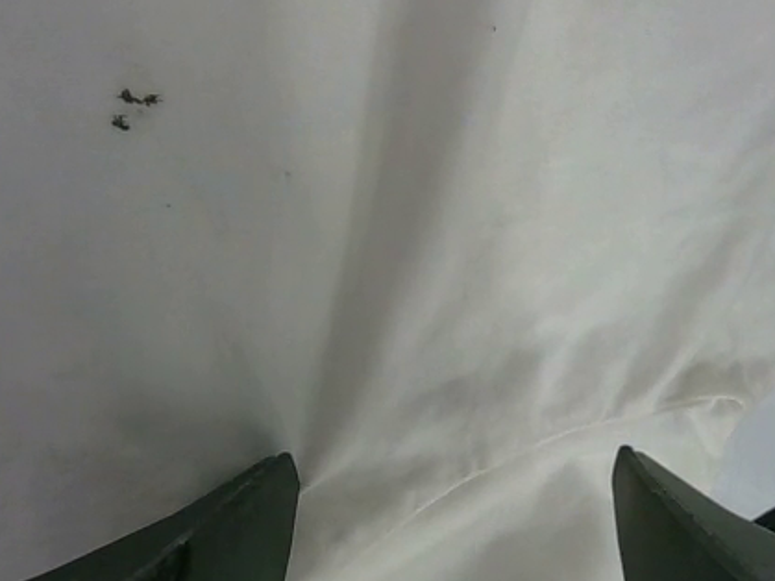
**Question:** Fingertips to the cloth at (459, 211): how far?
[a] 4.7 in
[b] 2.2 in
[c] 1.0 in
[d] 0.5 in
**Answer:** b

